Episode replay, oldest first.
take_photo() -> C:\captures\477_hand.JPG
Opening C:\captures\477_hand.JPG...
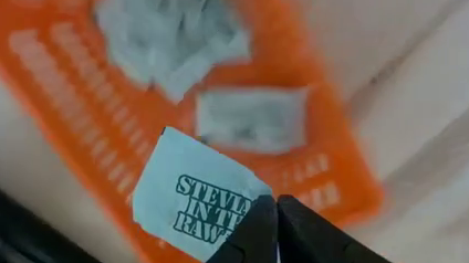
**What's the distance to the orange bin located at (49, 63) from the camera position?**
6.6 inches

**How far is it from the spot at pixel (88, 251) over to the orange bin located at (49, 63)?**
5.9 inches

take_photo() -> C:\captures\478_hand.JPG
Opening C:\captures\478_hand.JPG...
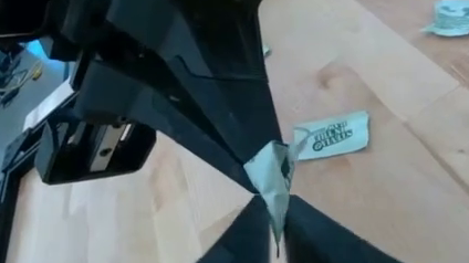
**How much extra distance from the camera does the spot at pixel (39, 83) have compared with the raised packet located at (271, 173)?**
135.4 inches

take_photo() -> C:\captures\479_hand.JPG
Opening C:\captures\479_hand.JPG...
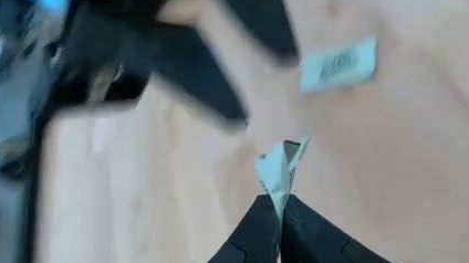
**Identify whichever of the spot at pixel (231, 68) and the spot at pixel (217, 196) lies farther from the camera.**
the spot at pixel (231, 68)

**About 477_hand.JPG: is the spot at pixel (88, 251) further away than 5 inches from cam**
yes

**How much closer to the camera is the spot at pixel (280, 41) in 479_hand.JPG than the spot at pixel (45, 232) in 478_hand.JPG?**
13.4 inches

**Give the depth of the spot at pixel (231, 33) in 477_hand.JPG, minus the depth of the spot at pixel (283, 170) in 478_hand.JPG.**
2.6 inches

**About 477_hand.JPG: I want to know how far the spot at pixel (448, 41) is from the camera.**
6.8 inches

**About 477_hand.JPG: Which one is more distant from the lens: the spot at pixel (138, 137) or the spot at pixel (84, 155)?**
the spot at pixel (138, 137)

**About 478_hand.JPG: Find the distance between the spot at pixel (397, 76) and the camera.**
11.0 inches

